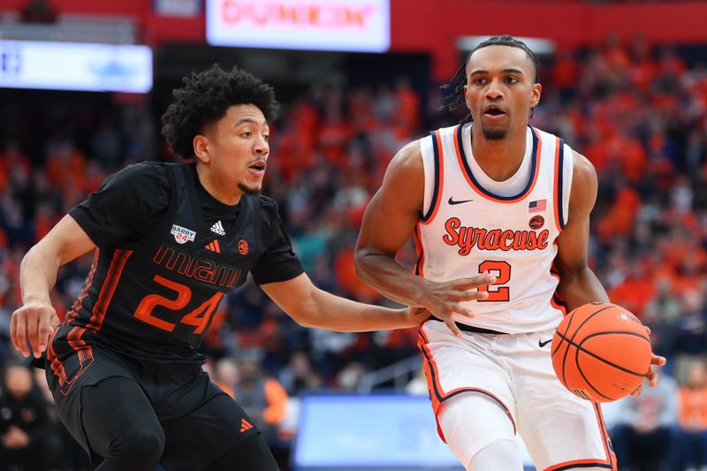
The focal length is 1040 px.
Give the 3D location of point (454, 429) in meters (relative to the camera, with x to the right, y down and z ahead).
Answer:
(0.41, 0.79, 4.22)

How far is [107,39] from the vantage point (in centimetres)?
1515

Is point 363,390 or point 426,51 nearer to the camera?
point 363,390

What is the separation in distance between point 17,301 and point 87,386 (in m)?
8.84

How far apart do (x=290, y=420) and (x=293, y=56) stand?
37.5 ft

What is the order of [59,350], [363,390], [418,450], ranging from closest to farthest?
[59,350]
[418,450]
[363,390]

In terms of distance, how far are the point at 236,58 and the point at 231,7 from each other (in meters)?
4.68

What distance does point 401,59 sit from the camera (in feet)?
67.7

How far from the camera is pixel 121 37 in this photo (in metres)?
15.3

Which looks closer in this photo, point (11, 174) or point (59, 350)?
point (59, 350)

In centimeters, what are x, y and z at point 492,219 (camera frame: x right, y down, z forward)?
(60, -7, 449)

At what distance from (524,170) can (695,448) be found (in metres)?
7.19

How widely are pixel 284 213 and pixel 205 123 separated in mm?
11602

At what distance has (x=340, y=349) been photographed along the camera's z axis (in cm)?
1290

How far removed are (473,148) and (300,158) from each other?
42.3 ft

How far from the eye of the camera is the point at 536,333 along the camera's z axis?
4.61m

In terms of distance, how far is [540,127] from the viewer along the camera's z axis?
18094 mm

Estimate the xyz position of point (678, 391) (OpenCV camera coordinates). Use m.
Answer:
(3.58, 1.72, 11.42)

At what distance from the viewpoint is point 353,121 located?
18797mm

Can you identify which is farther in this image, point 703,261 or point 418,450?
point 703,261

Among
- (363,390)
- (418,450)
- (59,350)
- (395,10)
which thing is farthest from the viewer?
(395,10)

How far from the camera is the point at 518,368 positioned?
176 inches

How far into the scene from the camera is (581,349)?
412cm
